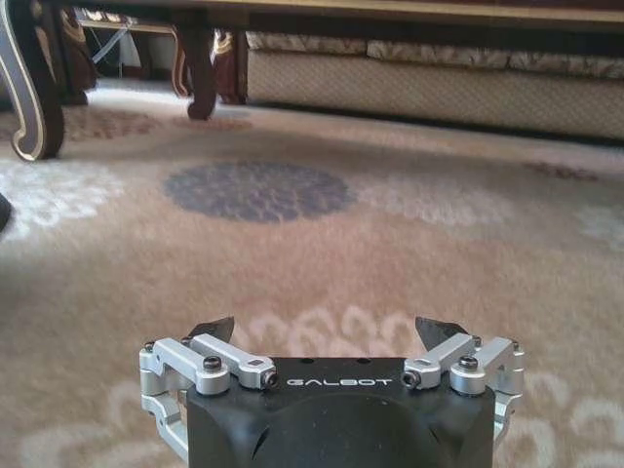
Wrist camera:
Find the distance between point 299,319 and the camera. A rough figure will do. Don't use digits.
Thirty-eight centimetres
How far is point 623,196 away from point 203,98? A rough figure will do. Don't use digits.
One hundred twenty-nine centimetres
please estimate depth for point 623,196
A rough figure will do. Don't use digits.
Eighty-eight centimetres
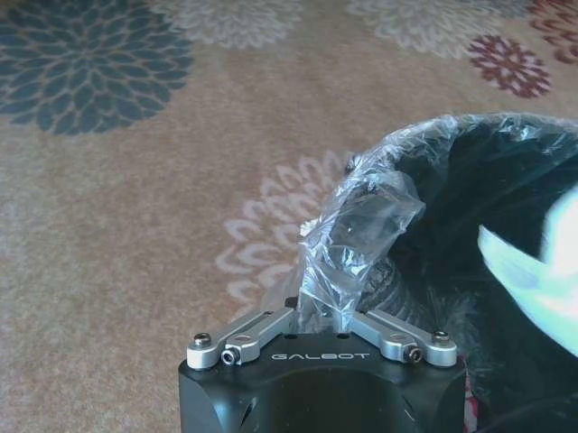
Find the distance between point 172,337 and the camera. A rough figure will do. Don't use digits.
Forty-six centimetres
How far is point 205,188 away from point 157,402? A rough figure will do. Don't use digits.
Thirty-one centimetres
please estimate depth for point 157,402
A rough figure will do. Don't use digits.
Forty-three centimetres
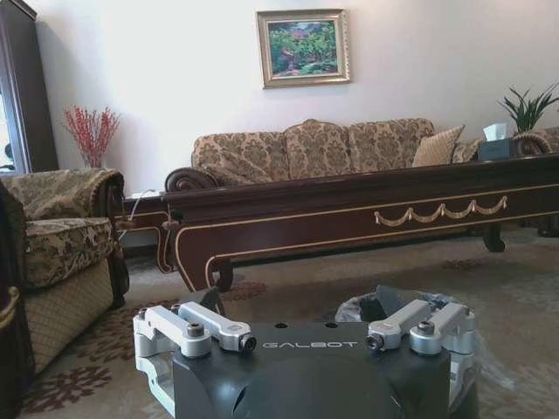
Find the distance between point 521,264 and the camera. A rough figure will do. Don't use digits.
One hundred sixty-three centimetres
How far is point 319,238 away from point 164,79? A rough figure will do. Don't use digits.
Two hundred fifty-one centimetres
please estimate depth for point 428,160
A rough figure will do. Don't use digits.
Two hundred sixty-two centimetres
